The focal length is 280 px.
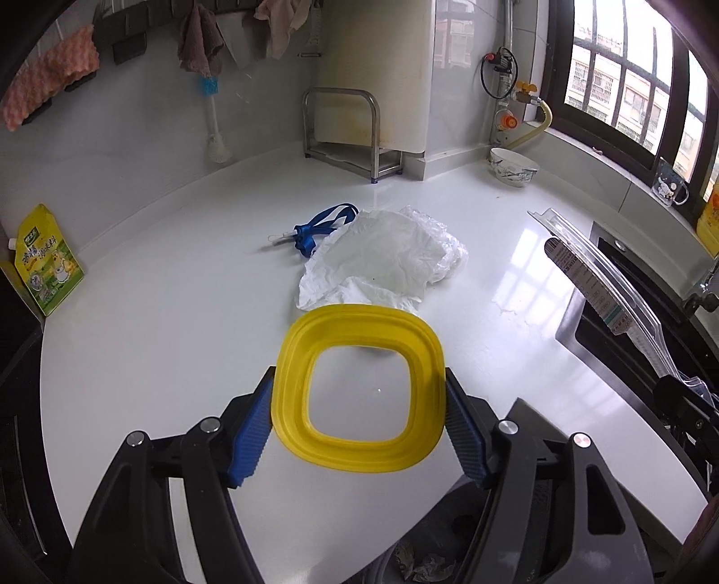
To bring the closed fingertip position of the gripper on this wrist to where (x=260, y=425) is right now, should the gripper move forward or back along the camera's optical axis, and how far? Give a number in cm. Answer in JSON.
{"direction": "back", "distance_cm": 4.3}

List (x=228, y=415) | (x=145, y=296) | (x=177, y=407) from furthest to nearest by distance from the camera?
(x=145, y=296) → (x=177, y=407) → (x=228, y=415)

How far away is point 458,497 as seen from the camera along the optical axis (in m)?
0.16

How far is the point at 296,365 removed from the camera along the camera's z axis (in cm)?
11.6

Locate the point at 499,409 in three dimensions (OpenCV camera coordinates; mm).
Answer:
(119, 93, 202)

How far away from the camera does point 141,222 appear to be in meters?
0.38

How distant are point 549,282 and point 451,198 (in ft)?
0.73

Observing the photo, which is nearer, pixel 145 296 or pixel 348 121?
pixel 145 296

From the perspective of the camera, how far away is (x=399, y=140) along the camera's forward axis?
37.9 cm

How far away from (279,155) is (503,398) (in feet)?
1.93

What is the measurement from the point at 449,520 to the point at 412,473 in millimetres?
49

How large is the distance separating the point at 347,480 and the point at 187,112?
0.57 meters

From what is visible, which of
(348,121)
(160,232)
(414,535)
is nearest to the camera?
(414,535)

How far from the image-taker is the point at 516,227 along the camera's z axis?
1.267 feet

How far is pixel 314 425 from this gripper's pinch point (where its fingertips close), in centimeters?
9.6

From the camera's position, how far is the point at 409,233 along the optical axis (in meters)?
0.26

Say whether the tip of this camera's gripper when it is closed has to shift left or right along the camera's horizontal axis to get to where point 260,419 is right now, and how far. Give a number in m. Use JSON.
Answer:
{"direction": "left", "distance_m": 0.036}

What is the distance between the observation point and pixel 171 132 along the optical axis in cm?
33.3

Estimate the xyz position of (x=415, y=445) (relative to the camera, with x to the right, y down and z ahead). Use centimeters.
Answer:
(2.3, 5.9, 10.0)

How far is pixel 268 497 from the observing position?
156mm

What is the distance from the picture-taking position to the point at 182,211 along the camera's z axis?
1.369 feet

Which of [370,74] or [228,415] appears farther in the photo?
[370,74]

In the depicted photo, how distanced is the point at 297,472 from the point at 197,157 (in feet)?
1.73

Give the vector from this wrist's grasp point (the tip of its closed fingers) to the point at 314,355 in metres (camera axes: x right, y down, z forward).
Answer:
(-0.021, -0.010, -0.005)

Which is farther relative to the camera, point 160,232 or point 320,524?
point 160,232

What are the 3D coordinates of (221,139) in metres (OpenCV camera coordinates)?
(-0.260, -0.304, 0.404)

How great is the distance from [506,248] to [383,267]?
20.5 centimetres
